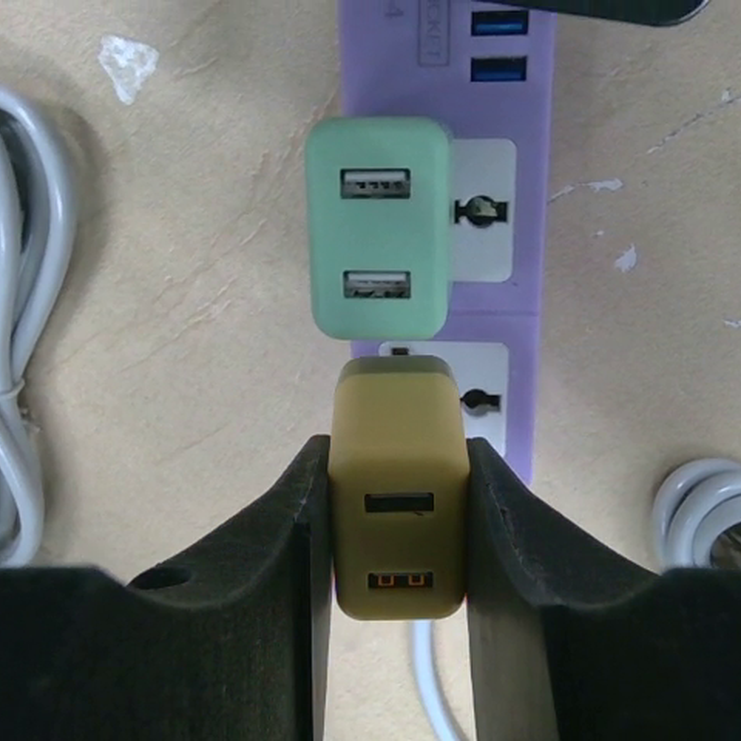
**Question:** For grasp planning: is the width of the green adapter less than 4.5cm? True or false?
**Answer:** True.

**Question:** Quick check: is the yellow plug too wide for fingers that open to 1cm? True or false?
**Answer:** True.

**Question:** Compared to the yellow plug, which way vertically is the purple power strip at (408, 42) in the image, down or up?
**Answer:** Up.

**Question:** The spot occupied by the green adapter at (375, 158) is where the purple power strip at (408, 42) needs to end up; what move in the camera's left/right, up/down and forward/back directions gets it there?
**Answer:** Left 0.5cm, down 4.1cm, back 4.5cm.

